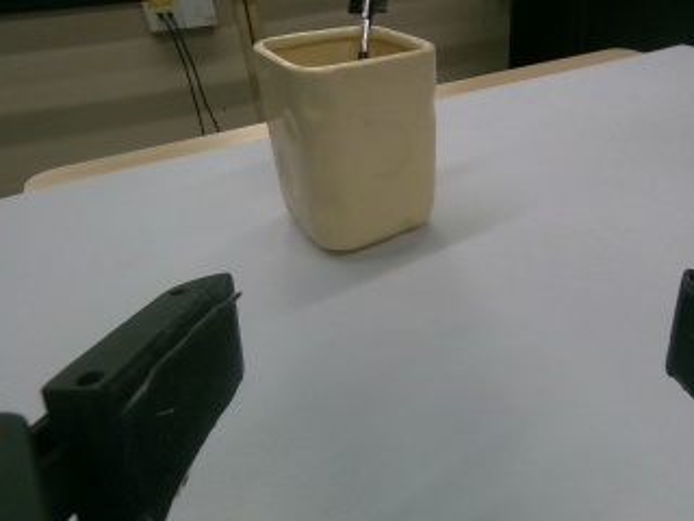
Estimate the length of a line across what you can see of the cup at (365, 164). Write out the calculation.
Real span: about 13.1 cm
Edges: (339, 30), (381, 240)
Span in pixels = sqrt((381 - 339)^2 + (240 - 30)^2) = 214 px
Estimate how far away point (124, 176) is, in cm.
37.7
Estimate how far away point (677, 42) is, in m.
1.18
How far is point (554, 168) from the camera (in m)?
0.37
